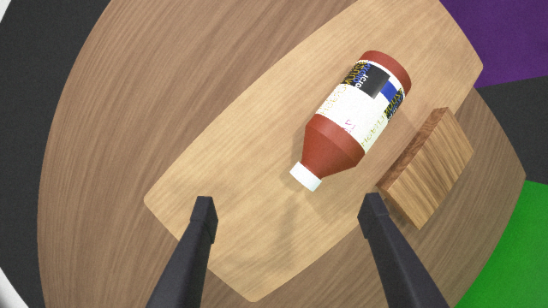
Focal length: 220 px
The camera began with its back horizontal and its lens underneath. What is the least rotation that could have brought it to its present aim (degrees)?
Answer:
5°
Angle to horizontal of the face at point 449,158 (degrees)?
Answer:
0°
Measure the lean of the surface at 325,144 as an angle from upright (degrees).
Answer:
51°
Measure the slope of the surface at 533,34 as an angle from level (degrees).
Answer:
90°
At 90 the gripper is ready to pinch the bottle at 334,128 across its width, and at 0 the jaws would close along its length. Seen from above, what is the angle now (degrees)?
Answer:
50°
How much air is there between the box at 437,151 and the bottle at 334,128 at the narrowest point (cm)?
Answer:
5cm
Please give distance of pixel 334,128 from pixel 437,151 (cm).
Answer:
15cm
